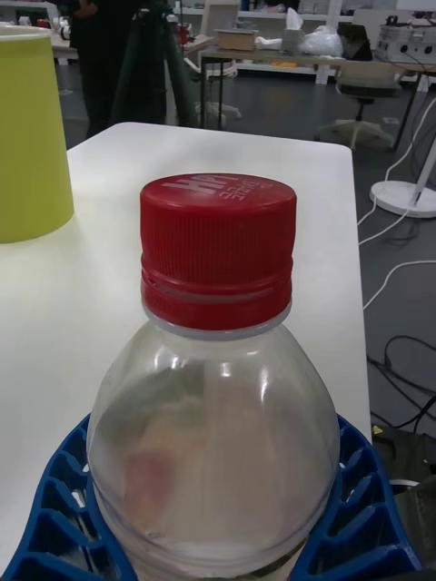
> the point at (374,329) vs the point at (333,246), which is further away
The point at (374,329)
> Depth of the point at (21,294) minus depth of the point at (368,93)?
Approx. -238cm
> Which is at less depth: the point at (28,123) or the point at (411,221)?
The point at (28,123)
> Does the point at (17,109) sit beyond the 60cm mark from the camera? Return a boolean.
False
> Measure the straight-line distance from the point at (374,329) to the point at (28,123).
Approx. 136cm
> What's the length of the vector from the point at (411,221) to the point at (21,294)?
Approx. 223cm
